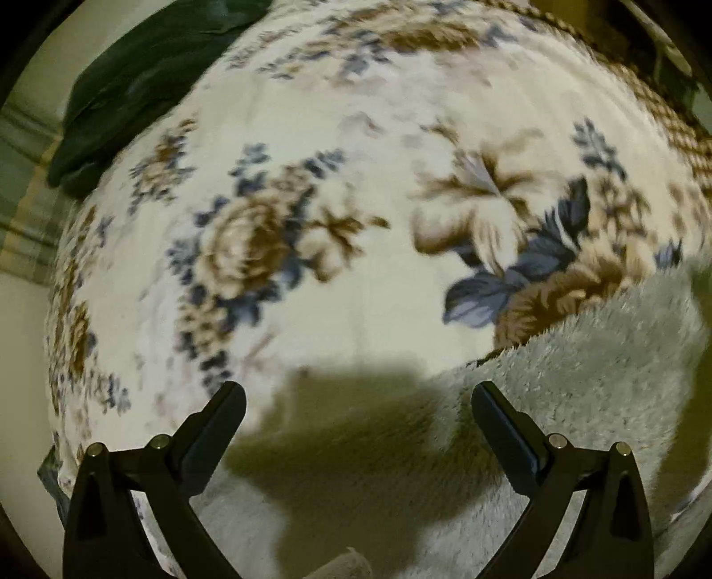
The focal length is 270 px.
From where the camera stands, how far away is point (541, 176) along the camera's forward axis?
152mm

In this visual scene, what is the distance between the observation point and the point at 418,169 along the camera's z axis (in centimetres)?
18.2

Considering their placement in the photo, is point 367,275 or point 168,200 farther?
point 168,200

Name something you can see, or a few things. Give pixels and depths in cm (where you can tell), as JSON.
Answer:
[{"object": "floral blanket", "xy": [356, 267], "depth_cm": 18.0}, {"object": "dark green cloth", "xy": [134, 89]}, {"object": "fluffy grey pants", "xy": [579, 392], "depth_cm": 11.6}]

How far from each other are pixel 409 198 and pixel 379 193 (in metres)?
0.023

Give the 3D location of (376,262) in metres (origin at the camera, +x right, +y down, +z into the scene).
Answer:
(0.012, -0.025, 0.177)

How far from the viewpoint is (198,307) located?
21.4cm

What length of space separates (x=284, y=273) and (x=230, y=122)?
25.8 cm

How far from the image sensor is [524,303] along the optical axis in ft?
0.473

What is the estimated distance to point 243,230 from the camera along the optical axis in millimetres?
217

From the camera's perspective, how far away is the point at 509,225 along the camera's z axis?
15.6 cm

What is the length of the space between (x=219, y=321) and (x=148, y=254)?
0.173 meters

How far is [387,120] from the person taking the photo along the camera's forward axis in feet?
0.660

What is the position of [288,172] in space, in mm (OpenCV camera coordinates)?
(-62, -114, 218)

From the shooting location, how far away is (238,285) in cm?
20.5

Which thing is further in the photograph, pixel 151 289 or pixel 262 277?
pixel 151 289

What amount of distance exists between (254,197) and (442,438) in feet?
0.790

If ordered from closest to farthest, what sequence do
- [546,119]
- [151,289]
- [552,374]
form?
[552,374] → [546,119] → [151,289]
